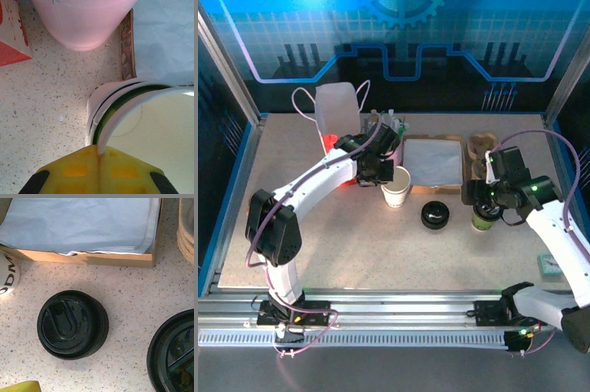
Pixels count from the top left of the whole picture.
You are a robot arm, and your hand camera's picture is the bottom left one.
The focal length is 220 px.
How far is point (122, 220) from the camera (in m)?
0.284
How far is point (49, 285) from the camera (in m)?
0.322
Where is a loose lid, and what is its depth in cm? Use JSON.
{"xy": [73, 324], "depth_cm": 26.4}
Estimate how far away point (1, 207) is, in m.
0.291
